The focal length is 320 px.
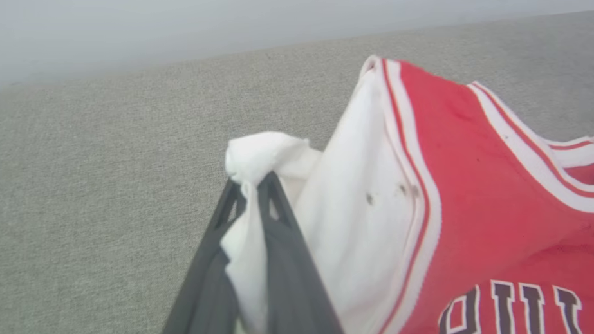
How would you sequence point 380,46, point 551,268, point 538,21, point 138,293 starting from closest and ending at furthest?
point 138,293 < point 551,268 < point 380,46 < point 538,21

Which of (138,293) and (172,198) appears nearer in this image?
(138,293)

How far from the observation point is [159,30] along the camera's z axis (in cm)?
41.4

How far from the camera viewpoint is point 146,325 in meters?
0.162

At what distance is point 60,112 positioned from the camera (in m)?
0.257

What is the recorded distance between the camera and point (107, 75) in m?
0.294

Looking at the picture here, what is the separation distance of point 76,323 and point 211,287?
152 millimetres

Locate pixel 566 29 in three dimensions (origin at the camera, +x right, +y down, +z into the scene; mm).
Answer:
(320, -163, 383)

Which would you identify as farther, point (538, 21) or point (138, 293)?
point (538, 21)

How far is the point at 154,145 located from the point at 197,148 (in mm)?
34

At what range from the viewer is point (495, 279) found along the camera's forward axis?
189 mm

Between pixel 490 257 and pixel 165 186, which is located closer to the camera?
pixel 490 257

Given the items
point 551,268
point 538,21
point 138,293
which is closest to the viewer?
point 138,293

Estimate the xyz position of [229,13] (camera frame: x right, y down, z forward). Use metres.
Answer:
(-0.094, -0.214, 0.424)

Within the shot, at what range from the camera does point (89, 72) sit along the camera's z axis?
16.88 inches

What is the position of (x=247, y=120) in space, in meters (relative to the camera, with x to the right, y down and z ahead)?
(-0.040, -0.038, 0.253)

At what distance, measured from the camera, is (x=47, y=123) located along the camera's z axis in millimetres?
247

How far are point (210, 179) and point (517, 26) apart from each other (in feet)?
1.303

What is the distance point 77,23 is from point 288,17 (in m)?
0.286

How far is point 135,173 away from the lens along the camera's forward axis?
217 mm

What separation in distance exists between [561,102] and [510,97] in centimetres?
4.8

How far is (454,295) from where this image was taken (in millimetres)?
179
